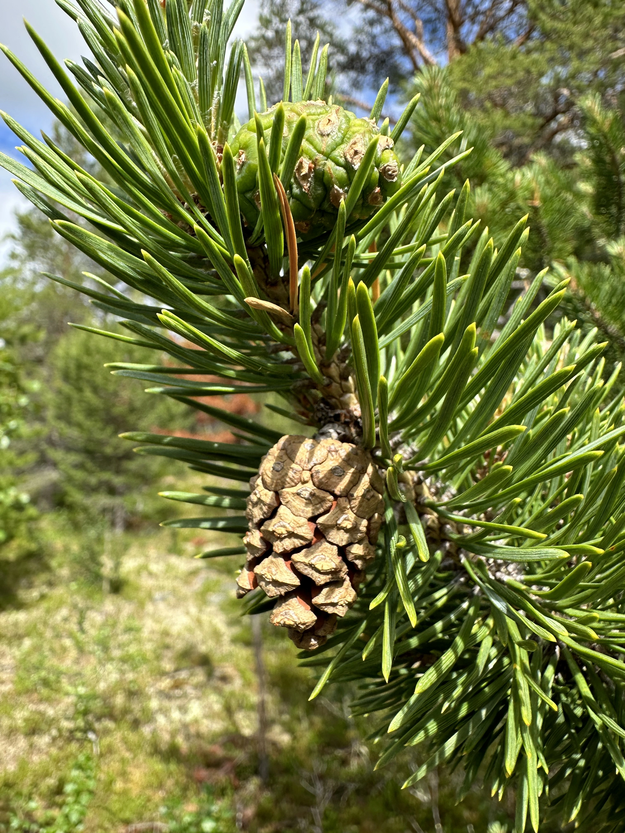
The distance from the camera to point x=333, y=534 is 11.5 cm.
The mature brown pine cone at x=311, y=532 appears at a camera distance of 11.5 cm.
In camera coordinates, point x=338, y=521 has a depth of 11.5 cm.
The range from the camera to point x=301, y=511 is 11.5 cm.
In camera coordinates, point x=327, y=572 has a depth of 11.2 cm.
